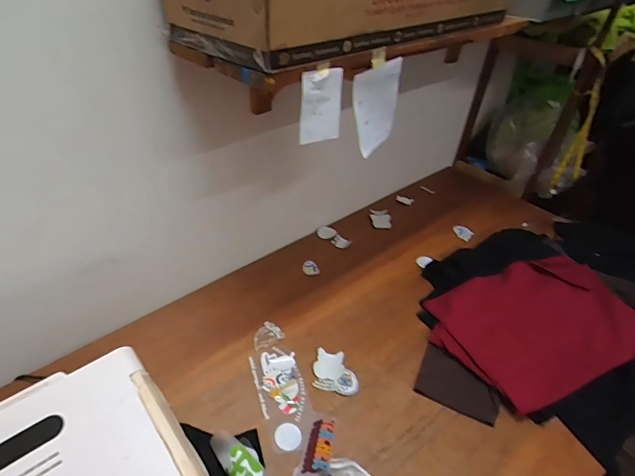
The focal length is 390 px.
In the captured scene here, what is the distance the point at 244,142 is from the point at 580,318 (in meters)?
0.960

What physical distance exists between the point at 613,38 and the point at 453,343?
106.0 cm

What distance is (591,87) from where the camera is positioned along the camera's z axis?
4.343 ft

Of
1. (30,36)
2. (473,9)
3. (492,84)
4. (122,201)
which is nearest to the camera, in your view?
(30,36)

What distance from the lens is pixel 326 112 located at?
61.1cm

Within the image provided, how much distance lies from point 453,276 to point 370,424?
1.728 ft

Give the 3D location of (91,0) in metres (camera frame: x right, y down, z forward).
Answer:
(-0.418, -0.440, 0.682)

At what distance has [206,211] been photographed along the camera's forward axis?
1.048 meters

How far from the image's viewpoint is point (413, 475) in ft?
2.506

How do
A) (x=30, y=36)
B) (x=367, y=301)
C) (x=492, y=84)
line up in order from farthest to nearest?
(x=492, y=84), (x=367, y=301), (x=30, y=36)

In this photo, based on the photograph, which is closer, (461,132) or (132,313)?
(132,313)

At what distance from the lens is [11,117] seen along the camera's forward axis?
2.359ft

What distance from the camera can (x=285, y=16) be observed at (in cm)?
48.3

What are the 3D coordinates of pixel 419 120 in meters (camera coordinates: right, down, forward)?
(0.430, -0.505, 1.710)

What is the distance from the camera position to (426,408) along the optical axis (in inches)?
34.72

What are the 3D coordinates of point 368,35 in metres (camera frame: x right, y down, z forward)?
(0.075, -0.304, 0.593)

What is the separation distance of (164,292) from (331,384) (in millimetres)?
514

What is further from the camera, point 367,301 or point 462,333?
point 367,301

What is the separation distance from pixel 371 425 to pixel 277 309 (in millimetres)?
364

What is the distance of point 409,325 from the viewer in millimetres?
1058

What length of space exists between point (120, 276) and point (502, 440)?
96.0 centimetres

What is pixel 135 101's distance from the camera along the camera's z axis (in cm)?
83.7
